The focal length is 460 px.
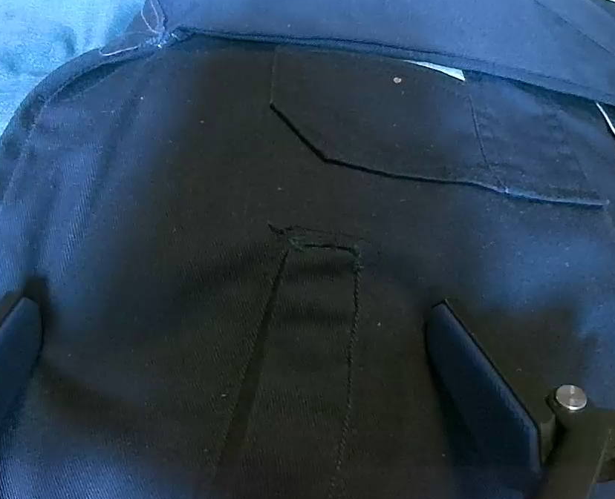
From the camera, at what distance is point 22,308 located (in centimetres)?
8.6

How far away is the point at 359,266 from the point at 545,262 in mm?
64

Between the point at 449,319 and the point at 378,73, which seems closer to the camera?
the point at 449,319

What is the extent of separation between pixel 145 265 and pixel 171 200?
2.0 cm

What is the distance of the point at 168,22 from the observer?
155 millimetres

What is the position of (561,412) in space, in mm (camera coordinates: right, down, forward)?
(46, 30, 69)

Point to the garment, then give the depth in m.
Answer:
[241, 234], 0.115 m

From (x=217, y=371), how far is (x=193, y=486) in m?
0.03

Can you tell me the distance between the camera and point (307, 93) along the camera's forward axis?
147mm

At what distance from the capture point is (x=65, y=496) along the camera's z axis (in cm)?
7.6

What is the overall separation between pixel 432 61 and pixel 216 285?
131mm

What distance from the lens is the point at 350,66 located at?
0.16 meters

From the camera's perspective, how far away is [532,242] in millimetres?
135

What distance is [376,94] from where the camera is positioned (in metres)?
0.15

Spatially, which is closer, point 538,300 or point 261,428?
point 261,428

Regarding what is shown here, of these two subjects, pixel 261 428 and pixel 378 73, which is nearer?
pixel 261 428

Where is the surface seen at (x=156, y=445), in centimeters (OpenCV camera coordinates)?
(-3.0, 4.2, 8.7)

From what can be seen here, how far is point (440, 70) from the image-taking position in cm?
17.3
